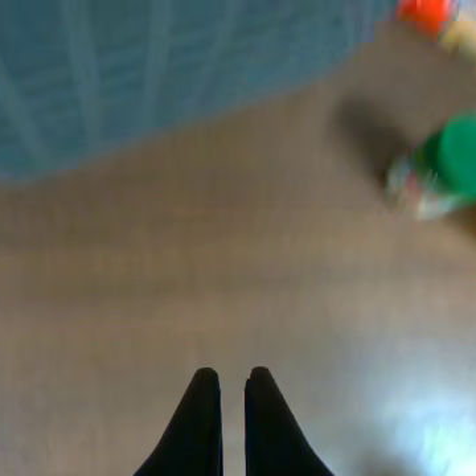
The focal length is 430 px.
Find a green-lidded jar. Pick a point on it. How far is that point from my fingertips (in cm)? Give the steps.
Where the fingertips would meet: pixel (244, 391), depth ~ 9.5 cm
Green-lidded jar: pixel (454, 171), depth ~ 33.8 cm
Forward = object depth - fingertip depth = 33.8 - 9.5 = 24.3 cm
Right of the fingertips ~ 16.3 cm
Down from the fingertips ~ -8.8 cm
Distance = sqrt(forward**2 + right**2 + down**2) = sqrt(24.3**2 + 16.3**2 + (-8.8)**2) = 30.6 cm
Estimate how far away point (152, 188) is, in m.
0.364
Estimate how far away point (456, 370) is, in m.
0.396
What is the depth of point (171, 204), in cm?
36.5
